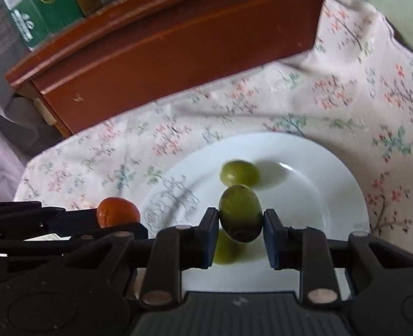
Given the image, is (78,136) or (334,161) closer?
(334,161)

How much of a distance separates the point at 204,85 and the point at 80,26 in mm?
184

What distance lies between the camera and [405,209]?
18.4cm

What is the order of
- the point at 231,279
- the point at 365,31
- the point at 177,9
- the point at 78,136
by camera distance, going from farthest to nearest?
1. the point at 78,136
2. the point at 177,9
3. the point at 365,31
4. the point at 231,279

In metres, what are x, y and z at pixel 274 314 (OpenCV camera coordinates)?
(0.014, 0.031, 0.053)

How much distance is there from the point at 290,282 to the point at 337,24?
25.1 centimetres

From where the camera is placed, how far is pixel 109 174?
1.158 ft

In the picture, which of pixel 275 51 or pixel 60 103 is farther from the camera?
pixel 60 103

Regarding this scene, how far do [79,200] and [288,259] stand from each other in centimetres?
32.4

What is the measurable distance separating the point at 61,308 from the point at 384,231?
216 millimetres

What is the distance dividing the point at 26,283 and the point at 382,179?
249 mm

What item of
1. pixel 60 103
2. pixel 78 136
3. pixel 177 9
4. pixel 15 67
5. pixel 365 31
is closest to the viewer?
pixel 365 31

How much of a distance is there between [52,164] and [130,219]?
1.059ft

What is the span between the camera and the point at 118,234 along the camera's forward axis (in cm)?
9.6

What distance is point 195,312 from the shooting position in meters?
0.055

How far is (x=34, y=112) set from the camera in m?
0.552

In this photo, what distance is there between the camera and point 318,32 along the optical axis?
0.926ft

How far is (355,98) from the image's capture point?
27.0cm

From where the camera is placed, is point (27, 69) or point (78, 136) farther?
point (78, 136)

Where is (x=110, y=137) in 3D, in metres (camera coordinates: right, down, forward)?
(-0.144, -0.044, 0.399)

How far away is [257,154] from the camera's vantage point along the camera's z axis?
0.269 metres

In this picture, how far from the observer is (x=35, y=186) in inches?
16.46

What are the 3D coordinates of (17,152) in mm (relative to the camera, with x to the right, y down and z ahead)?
(-437, -27, 540)
